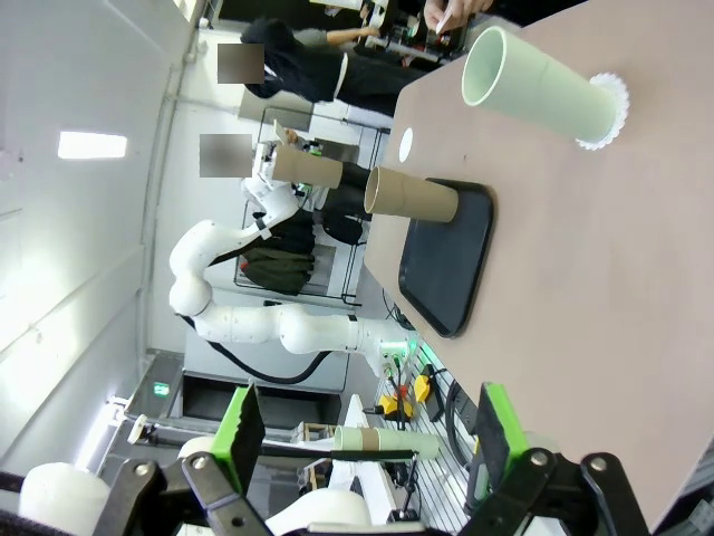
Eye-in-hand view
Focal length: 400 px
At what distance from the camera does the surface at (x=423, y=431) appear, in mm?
1024 mm

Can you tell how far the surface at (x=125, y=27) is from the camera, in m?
2.372 m

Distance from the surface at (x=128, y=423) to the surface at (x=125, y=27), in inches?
140.1 in

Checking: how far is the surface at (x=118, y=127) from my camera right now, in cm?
283.4 cm

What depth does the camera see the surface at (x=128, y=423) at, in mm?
3334 mm

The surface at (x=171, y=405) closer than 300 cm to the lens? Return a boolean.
false

